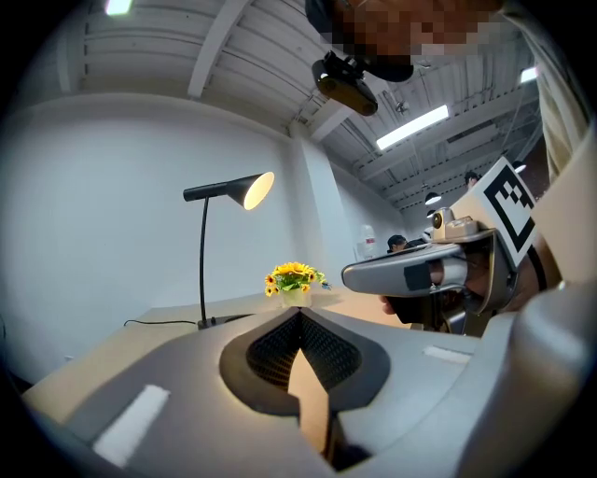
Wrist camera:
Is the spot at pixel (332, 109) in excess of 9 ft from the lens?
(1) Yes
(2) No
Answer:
2
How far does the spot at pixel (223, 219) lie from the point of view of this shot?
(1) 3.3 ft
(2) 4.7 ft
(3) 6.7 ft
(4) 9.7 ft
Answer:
1
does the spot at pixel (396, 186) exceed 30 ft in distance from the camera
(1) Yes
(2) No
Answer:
2
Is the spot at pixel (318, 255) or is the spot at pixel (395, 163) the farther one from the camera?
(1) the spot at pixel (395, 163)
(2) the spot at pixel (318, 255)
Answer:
1
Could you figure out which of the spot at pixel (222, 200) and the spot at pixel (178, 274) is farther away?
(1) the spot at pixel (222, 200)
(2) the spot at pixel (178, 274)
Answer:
1
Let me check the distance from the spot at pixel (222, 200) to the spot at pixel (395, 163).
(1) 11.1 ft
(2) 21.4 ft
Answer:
1
